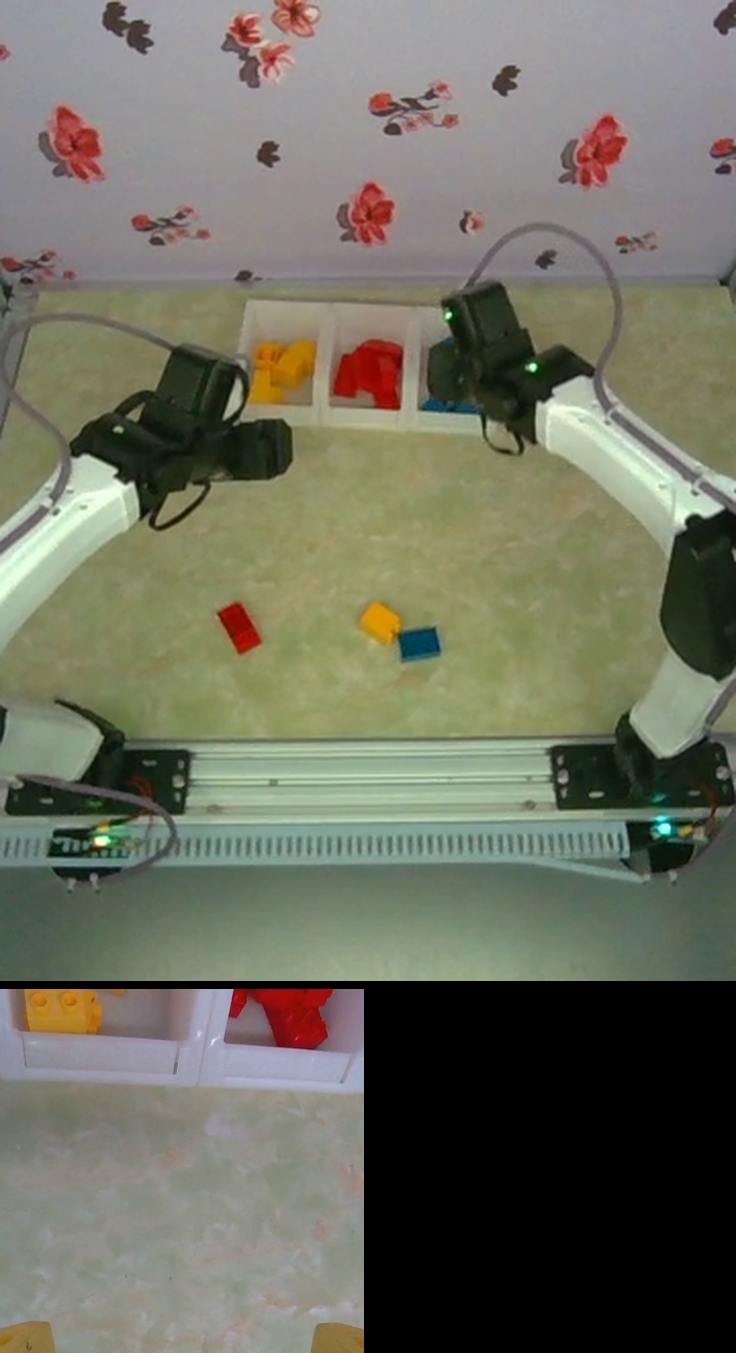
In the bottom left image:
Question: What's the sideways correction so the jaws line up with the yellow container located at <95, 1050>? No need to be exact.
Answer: left: 5 cm

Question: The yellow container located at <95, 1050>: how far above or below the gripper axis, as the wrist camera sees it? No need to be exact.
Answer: up: 3 cm

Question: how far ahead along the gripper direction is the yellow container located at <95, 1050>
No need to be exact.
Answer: about 18 cm

